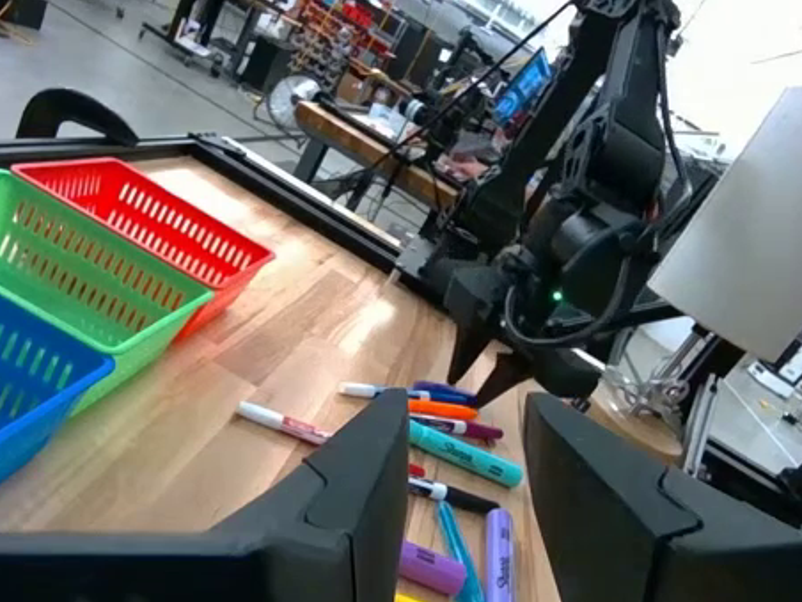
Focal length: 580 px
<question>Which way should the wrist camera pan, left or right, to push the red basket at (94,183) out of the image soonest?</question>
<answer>right</answer>
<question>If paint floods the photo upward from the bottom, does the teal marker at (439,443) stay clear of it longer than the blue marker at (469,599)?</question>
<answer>yes</answer>
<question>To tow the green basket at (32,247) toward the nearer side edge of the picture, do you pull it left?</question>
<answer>yes</answer>
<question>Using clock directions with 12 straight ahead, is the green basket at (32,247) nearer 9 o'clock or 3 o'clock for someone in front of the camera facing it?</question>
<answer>3 o'clock</answer>
